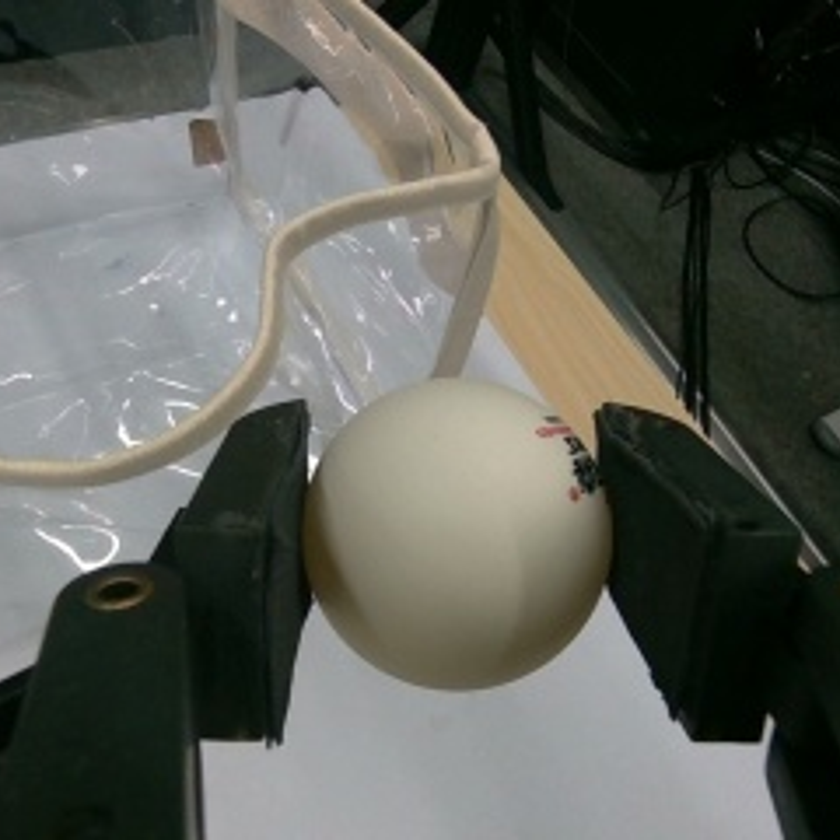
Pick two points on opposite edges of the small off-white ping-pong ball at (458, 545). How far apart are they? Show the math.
True size ≈ 3.9 cm
Opposite edges: (458, 379), (458, 687)
Size in pixels = 687 - 379 = 308 px
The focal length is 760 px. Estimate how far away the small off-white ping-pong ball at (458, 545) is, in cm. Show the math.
Depth = focal length · true size / size in pixels = 760 · 3.9 / 308 = 9.6 cm
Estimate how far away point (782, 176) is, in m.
1.61
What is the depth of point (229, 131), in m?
0.39
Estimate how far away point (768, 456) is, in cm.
125.2
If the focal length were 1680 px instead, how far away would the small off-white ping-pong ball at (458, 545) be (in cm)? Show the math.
Depth = focal length · true size / size in pixels = 1680 · 3.9 / 308 = 21.3 cm
